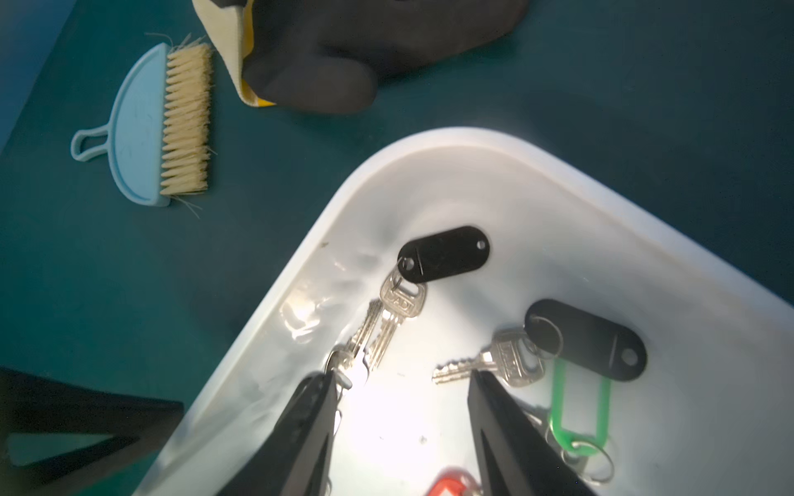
To slide the black tag near (599, 345) away from the key near (403, 304), which way do I push it, left or right, from the camera's view?

Right

Of the two ends of the x-interval covering the black tag near (599, 345) and the key near (403, 304), which, left or right, is set by the black tag near (599, 345)?

Right

